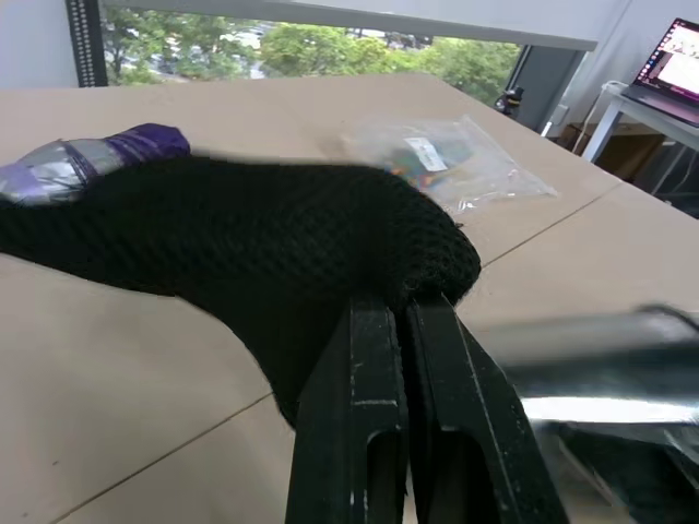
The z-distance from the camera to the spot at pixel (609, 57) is 131 centimetres.
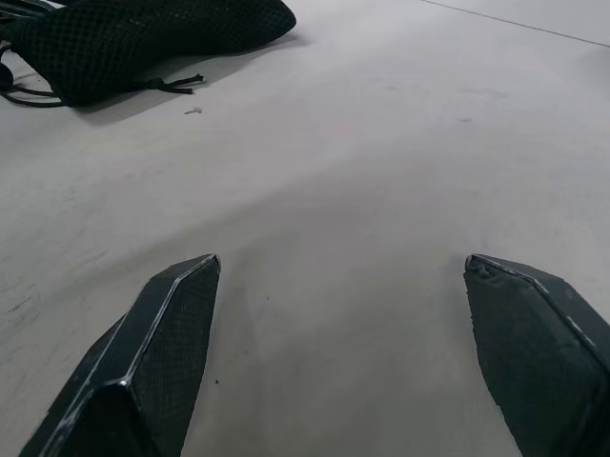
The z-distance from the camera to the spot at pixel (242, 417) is 9 centimetres.
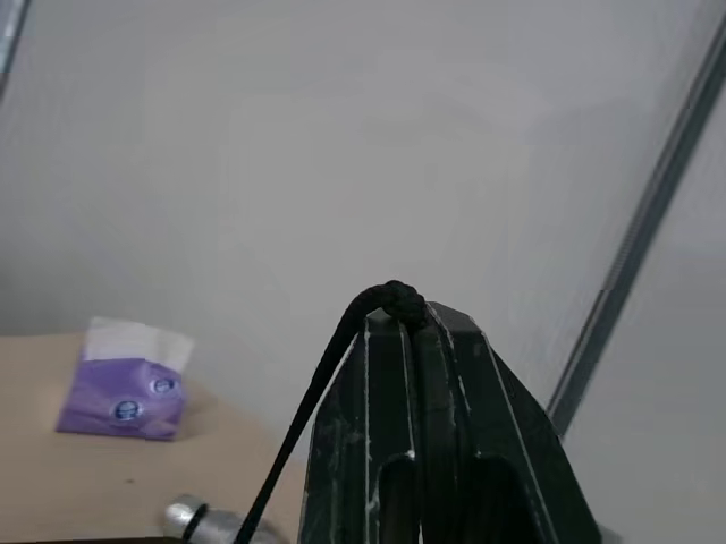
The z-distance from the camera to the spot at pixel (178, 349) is 51 centimetres.
